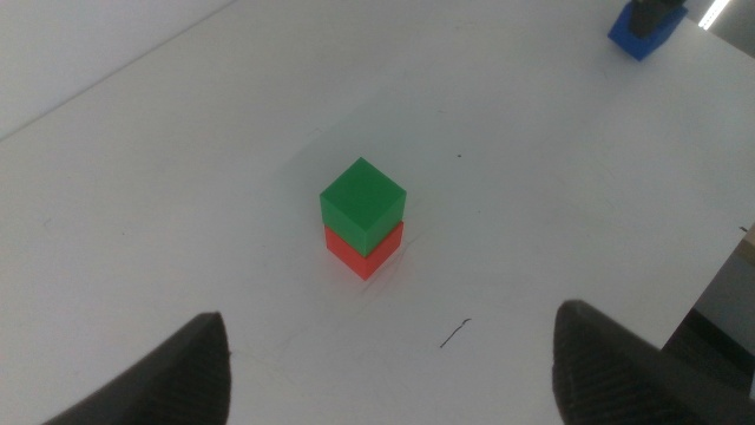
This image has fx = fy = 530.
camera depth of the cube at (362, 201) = 41.4 cm
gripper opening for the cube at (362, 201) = 6.3 cm
